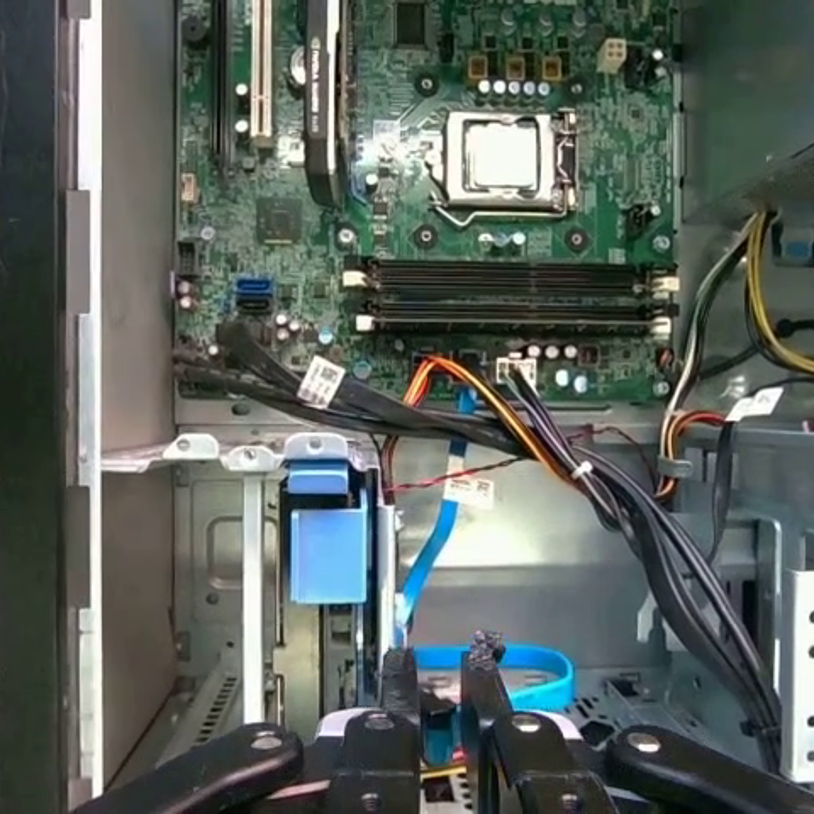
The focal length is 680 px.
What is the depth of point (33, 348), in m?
0.165
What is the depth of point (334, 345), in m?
0.323
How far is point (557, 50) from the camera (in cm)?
32.9
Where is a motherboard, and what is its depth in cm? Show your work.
Location: (418, 178)
Opposite edges: (180, 201), (674, 201)
Size in the image = 674 - 180 = 494 px
Real size ≈ 24.1 cm
Distance from the camera = focal length · real size / size in the image = 680 · 24.1 / 494 = 33.2 cm
